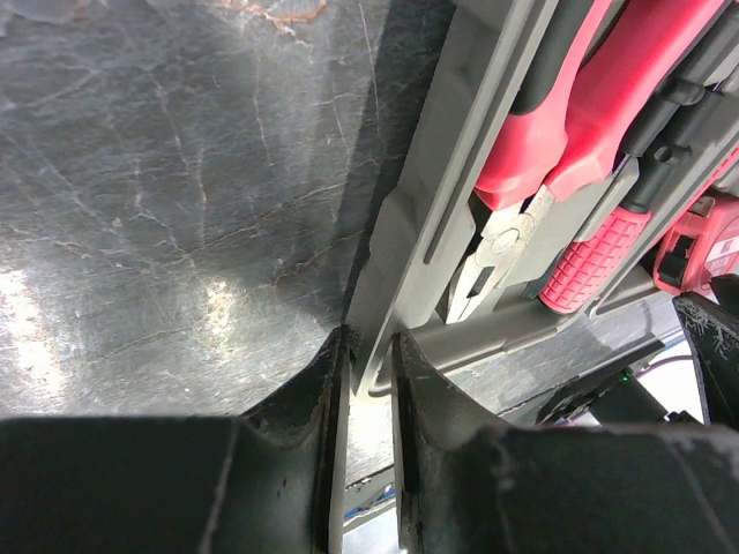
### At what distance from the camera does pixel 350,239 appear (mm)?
Approximately 129 mm.

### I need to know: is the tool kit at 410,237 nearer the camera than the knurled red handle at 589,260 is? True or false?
True

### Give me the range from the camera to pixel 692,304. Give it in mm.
It's roughly 210 mm from the lens.

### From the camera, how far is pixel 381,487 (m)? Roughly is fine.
Estimated at 0.35 m.

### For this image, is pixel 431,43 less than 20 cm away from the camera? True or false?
True

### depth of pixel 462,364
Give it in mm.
It's 178 mm away.

